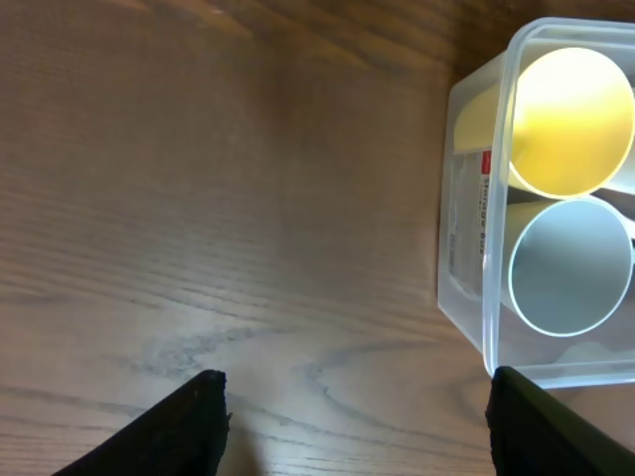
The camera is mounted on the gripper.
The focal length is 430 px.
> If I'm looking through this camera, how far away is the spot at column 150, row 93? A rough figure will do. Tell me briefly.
Roughly 268 mm.
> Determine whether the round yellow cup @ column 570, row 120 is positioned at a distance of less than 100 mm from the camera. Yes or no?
no
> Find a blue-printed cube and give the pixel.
I don't see any blue-printed cube in this image.
